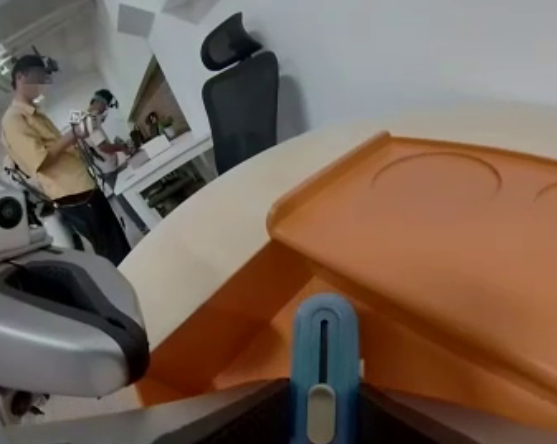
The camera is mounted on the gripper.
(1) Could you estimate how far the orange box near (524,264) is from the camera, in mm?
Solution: It's about 73 mm away.
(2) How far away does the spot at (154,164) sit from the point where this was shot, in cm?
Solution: Estimated at 119.9 cm.
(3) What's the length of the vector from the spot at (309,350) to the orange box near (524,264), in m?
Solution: Roughly 0.102 m.
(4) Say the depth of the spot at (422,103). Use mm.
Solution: Roughly 568 mm.
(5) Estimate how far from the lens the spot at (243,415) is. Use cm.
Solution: I'd estimate 6.7 cm.
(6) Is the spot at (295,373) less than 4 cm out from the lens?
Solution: Nope.
